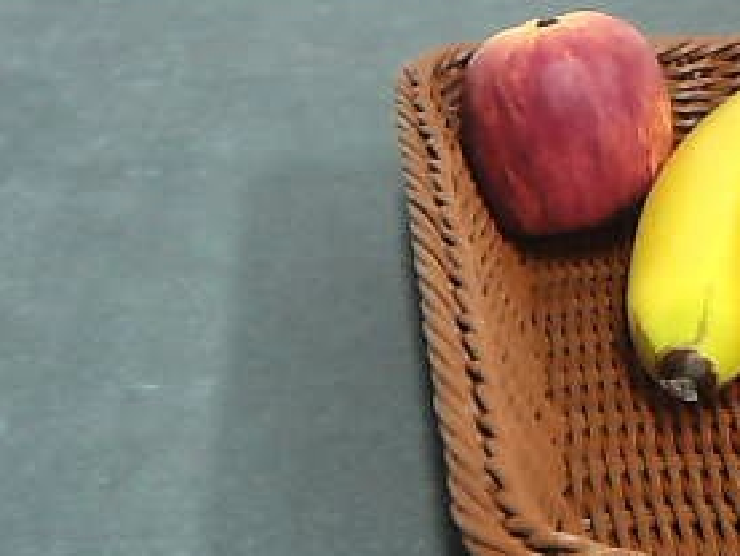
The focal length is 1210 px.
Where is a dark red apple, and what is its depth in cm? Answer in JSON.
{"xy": [565, 97], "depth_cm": 38.3}
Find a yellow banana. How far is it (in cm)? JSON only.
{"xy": [695, 268], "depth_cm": 33.7}
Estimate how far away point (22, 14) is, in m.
0.658
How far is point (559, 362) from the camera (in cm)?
36.5
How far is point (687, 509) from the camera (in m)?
0.309
